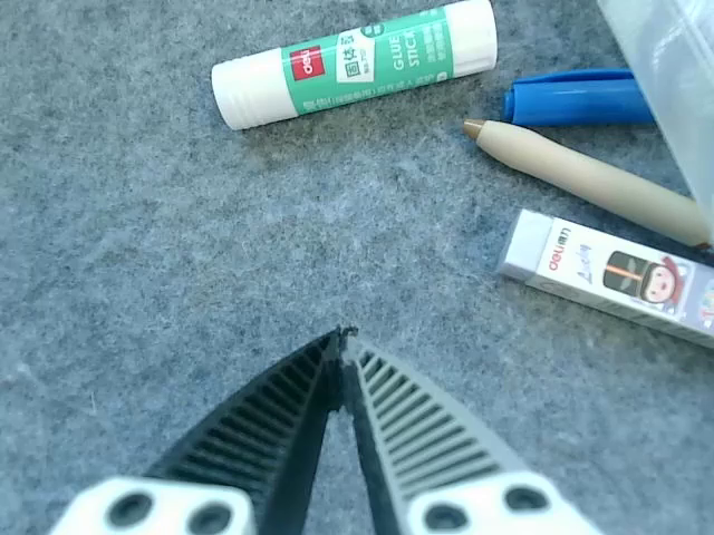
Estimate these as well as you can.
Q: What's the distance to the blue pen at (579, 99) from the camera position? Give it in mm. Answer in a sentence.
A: The estimated depth of the blue pen at (579, 99) from the camera is 146mm.
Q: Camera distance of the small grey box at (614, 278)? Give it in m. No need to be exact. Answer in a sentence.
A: The small grey box at (614, 278) is at a depth of 0.13m.
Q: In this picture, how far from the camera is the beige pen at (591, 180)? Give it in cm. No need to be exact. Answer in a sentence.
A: From the lens, the beige pen at (591, 180) is about 14cm away.
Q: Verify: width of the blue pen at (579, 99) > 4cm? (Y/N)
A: N
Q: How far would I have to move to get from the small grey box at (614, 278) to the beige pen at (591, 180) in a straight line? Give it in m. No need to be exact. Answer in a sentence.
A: The small grey box at (614, 278) and the beige pen at (591, 180) sit about 0.03m from each other.
